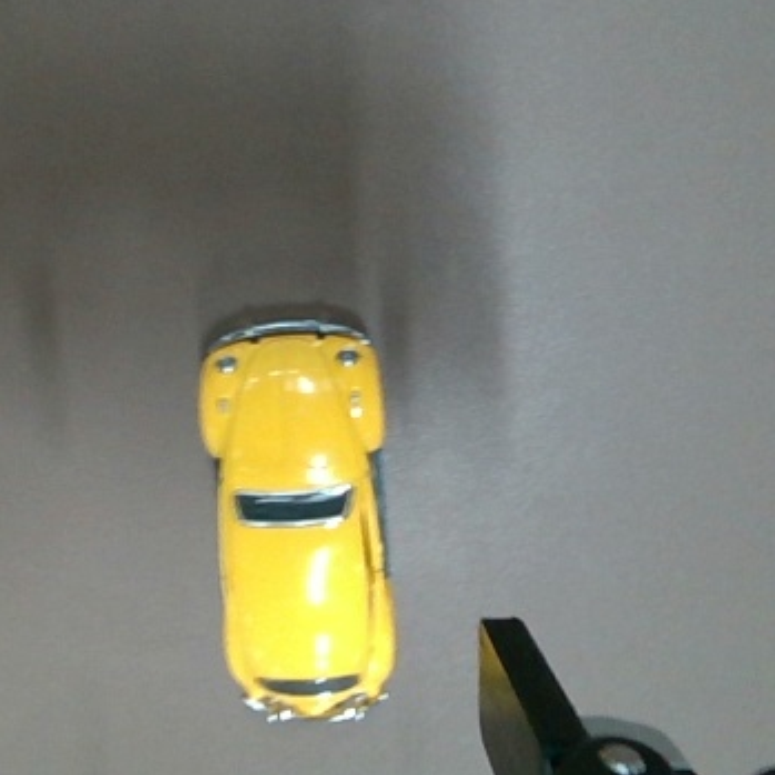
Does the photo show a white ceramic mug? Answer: nope
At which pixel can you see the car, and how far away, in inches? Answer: (296, 527), 7.5 inches
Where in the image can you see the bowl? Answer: I don't see any bowl in this image.
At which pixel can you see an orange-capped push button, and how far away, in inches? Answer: I can't tell, because I don't see any orange-capped push button.
